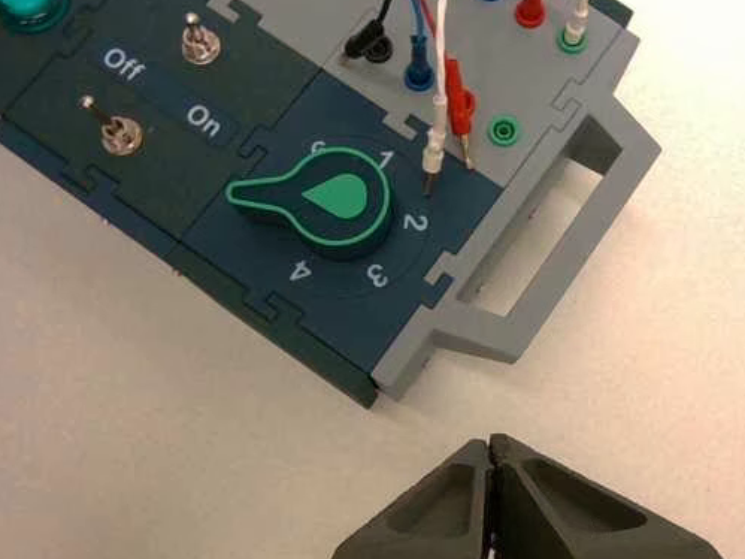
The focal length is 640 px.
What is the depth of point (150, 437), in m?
0.340
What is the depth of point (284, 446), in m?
0.341
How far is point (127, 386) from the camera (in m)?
0.344
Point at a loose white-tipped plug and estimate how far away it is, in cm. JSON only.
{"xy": [435, 154], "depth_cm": 25.4}
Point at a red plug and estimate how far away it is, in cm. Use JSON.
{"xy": [457, 94], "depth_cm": 27.1}
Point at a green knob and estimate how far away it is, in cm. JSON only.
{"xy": [326, 201], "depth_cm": 25.1}
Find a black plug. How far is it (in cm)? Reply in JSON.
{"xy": [372, 47], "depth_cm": 28.3}
